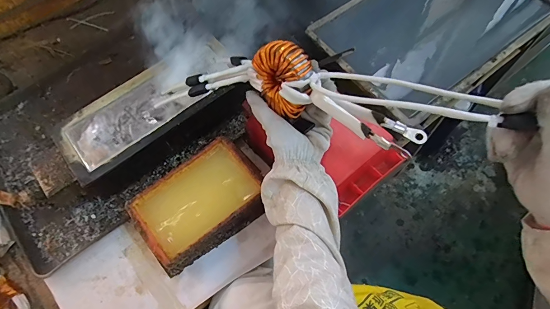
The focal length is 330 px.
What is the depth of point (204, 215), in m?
0.509
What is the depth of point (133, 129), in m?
0.555
